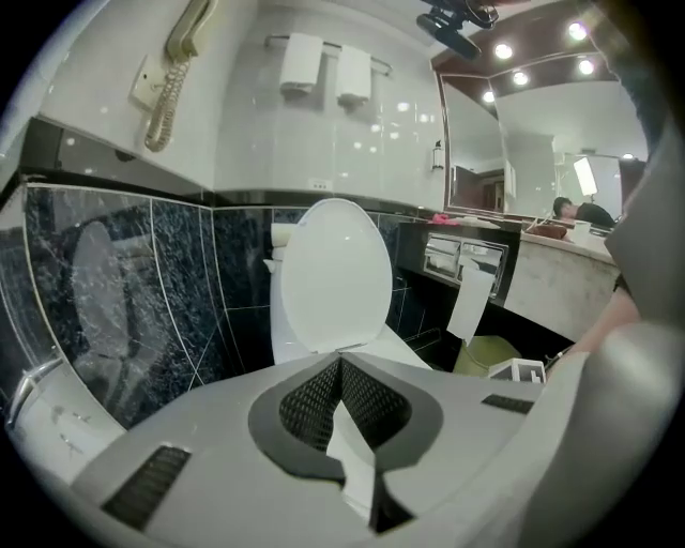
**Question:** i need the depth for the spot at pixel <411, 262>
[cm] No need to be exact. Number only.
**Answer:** 72

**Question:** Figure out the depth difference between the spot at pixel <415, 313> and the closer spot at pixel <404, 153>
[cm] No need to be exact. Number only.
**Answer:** 35

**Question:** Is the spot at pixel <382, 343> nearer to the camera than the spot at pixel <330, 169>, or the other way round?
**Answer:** spot at pixel <382, 343>

